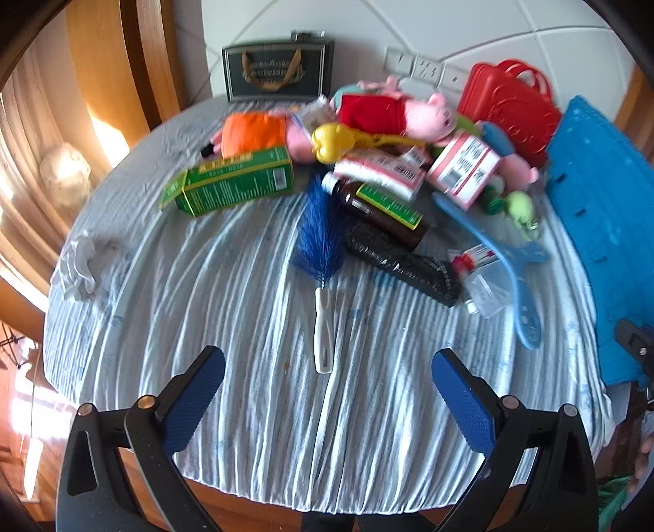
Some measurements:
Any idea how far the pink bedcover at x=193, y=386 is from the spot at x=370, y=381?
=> No pink bedcover in view
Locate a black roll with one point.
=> x=405, y=264
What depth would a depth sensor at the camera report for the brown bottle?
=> Approximately 29.6cm
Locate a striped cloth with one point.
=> x=254, y=409
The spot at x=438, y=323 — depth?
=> Approximately 27.4cm
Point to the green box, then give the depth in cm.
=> x=233, y=182, 31.6cm
